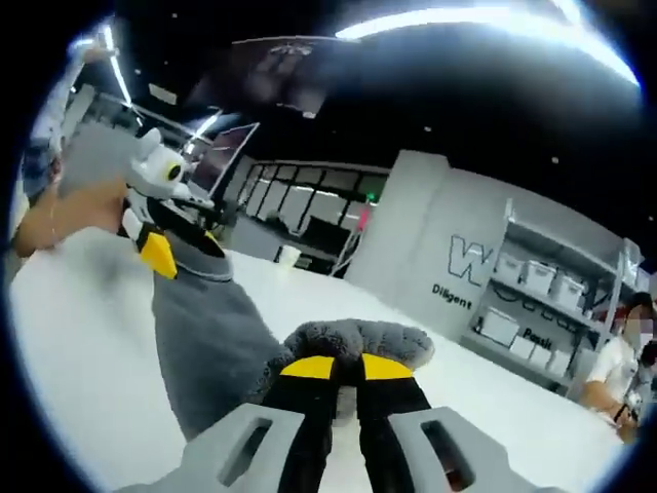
Q1. From the camera, how far is the spot at (461, 305)?
A1. 2.19 m.

Q2. Please tell me the depth of the spot at (418, 97) as seen from the camera.
A2. 1.72 m.

Q3. Of the spot at (196, 356) and the spot at (421, 321), is the latter farther from the camera? (Y/N)
A3. Y.

Q4. Calculate the distance from the spot at (380, 192) to the spot at (196, 356).
A4. 3.78 m.

